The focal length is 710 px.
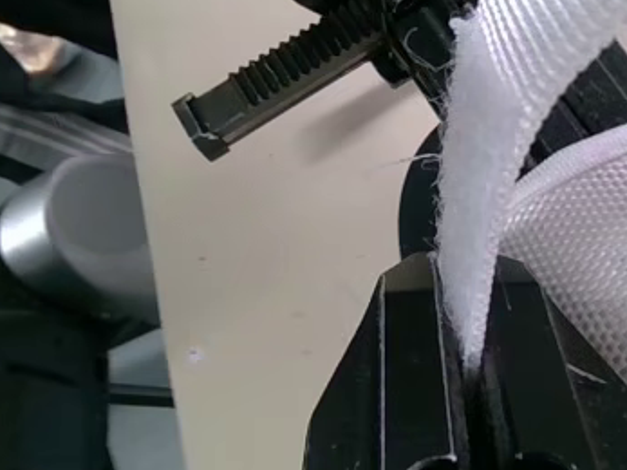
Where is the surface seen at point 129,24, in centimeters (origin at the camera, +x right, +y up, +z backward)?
(-6.2, 7.1, -24.3)

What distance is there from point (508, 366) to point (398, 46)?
0.076 metres

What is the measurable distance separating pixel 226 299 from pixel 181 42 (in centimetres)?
9.0

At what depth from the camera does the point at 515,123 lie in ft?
0.199

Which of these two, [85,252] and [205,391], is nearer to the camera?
[205,391]

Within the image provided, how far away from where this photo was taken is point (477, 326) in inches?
2.92

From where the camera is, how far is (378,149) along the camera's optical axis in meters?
0.181

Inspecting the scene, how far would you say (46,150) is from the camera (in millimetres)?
891

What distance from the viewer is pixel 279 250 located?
18.4 cm

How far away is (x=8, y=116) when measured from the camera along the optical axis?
32.92 inches

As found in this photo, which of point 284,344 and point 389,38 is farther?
point 284,344

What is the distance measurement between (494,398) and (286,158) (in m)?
0.136

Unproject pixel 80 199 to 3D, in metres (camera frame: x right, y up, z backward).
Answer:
(-0.117, 0.018, -0.372)

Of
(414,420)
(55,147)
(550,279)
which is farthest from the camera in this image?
(55,147)

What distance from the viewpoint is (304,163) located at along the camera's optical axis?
7.51 inches

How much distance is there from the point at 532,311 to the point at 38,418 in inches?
10.78

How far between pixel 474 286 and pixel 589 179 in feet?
0.119

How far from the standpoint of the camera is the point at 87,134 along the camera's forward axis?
91.5cm

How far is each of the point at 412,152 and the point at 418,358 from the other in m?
0.114

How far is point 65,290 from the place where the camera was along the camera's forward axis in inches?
14.13

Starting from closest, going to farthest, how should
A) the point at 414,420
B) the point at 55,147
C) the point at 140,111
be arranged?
1. the point at 414,420
2. the point at 140,111
3. the point at 55,147

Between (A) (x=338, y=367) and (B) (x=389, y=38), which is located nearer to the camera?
(A) (x=338, y=367)

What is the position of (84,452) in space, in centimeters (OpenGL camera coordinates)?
(-9.7, -9.3, -31.5)
